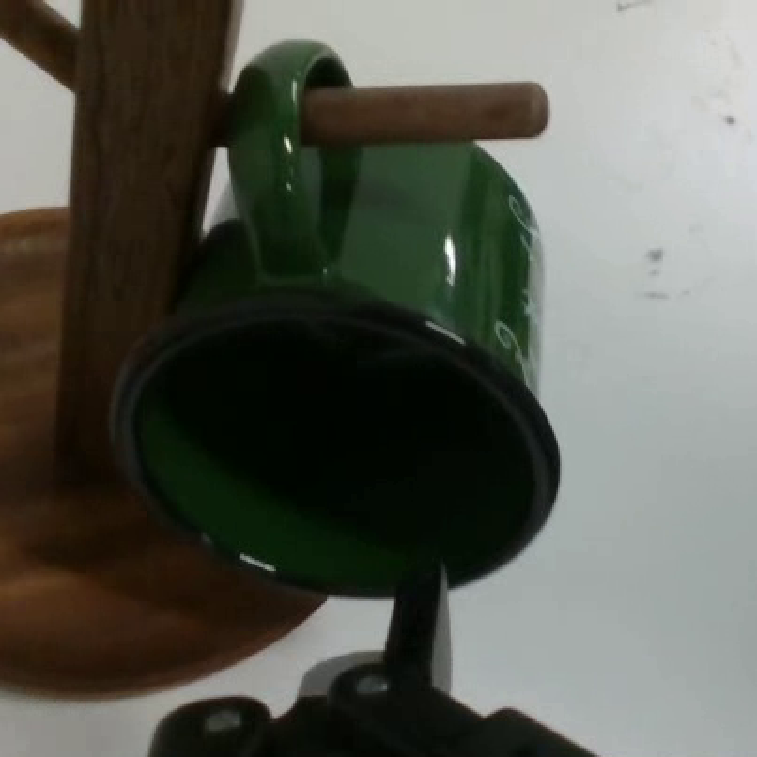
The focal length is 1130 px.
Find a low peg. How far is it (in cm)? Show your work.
Position in the image: (423, 113)
Edges: (302, 119), (548, 109)
Span in the image = √((548 − 302)² + (119 − 109)²) = 246 px
Real span ≈ 4.5 cm
Depth = focal length × real span / span in the image = 1130 × 4.5 / 246 = 20.7 cm
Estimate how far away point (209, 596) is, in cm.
29.9
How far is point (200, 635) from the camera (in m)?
0.29
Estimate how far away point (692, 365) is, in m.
0.42
